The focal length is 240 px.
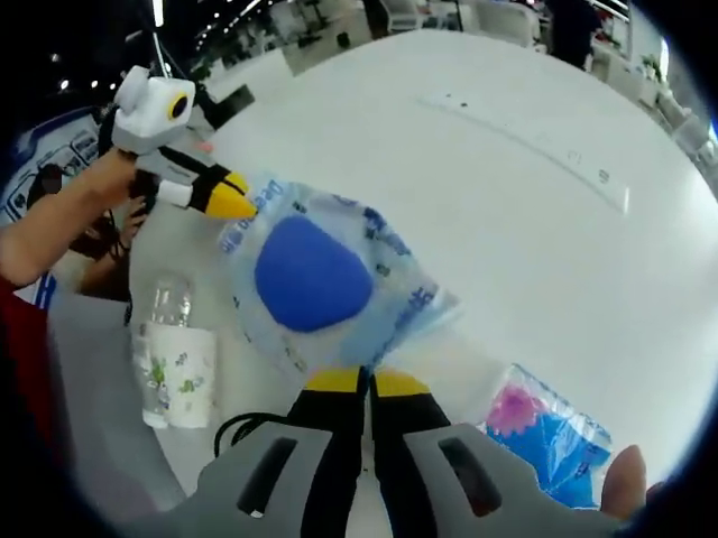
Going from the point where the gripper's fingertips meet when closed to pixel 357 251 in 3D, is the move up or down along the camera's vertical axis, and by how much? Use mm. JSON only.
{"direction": "up", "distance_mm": 65}

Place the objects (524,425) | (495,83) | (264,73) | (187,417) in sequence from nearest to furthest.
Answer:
(524,425)
(187,417)
(495,83)
(264,73)

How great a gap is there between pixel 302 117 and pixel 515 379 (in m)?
0.425

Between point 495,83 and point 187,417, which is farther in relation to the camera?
point 495,83

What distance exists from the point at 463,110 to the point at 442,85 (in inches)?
3.65

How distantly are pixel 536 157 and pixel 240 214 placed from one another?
297 millimetres

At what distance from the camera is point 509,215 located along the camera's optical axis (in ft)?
0.535

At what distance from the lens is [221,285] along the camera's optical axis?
21.1cm

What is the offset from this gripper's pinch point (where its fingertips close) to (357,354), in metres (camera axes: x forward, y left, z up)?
(0.009, 0.015, 0.001)

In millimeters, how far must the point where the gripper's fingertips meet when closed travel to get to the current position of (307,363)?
55

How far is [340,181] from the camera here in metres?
0.227

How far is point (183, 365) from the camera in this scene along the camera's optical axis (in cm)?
12.7

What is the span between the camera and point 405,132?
0.782 ft

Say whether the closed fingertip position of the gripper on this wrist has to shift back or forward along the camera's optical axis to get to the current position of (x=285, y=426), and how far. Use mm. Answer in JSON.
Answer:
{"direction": "back", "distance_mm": 70}

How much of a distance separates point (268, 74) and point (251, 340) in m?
2.023

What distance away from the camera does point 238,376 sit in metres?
0.164

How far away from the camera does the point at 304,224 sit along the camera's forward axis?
0.639 feet

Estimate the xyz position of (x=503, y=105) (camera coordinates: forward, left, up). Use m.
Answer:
(0.228, -0.188, 0.216)

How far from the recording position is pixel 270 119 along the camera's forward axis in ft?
1.201

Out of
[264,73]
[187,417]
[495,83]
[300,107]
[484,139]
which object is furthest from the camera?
[264,73]

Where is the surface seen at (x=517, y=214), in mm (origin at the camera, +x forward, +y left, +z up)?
(162, -125, 41)

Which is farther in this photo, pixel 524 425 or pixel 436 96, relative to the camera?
pixel 436 96

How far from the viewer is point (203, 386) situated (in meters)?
0.137

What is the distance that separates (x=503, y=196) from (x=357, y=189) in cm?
13.2

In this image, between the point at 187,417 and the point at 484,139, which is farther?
the point at 484,139

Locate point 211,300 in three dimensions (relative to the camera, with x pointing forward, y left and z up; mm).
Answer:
(207, 156, -37)

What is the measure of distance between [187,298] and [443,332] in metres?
0.266
